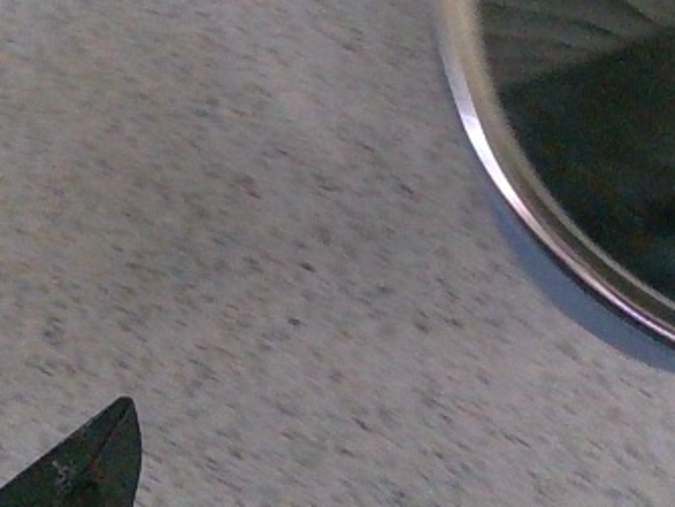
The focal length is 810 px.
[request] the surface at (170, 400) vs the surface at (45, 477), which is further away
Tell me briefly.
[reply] The surface at (170, 400) sits farther back.
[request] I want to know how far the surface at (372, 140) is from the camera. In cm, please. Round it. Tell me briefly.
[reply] 26 centimeters or so.
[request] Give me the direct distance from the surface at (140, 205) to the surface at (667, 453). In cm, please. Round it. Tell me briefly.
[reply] That's roughly 18 centimeters.
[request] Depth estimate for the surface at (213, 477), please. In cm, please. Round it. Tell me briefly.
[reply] I'd say 25 centimeters.
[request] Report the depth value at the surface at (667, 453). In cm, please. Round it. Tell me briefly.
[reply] The surface at (667, 453) sits about 23 centimeters away.
